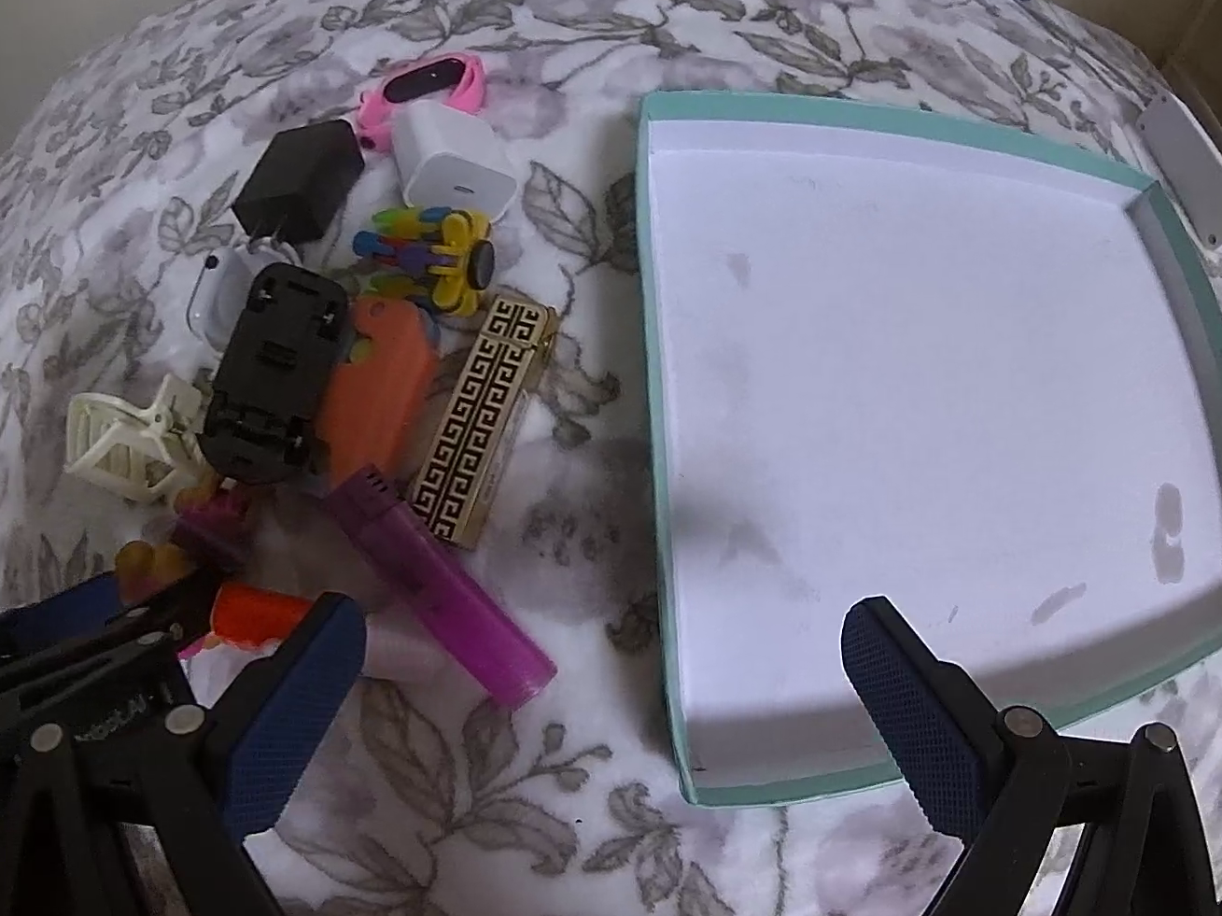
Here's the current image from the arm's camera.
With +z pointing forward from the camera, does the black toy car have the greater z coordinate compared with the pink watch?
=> no
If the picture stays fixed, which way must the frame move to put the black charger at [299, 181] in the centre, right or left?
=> left
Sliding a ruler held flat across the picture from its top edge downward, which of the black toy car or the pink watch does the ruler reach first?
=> the pink watch
